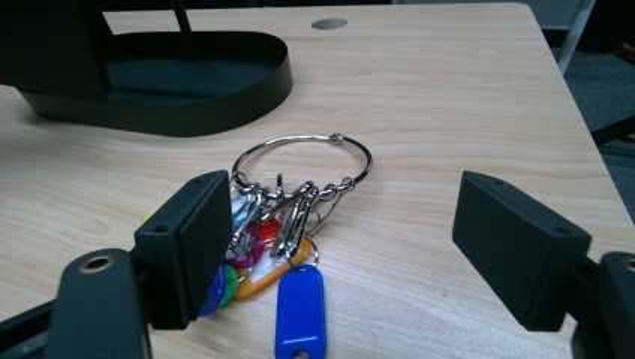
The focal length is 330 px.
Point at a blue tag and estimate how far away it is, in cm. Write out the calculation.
Location: (300, 320)
Endpoints: (277, 311), (324, 311)
Apparent span = 324 - 277 = 47 px
True span ~ 2.0 cm
Distance from the camera = focal length * true span / apparent span = 330 * 2.0 / 47 = 14.0 cm
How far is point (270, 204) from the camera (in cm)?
17.3
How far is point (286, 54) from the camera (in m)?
0.293
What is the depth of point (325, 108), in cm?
27.6
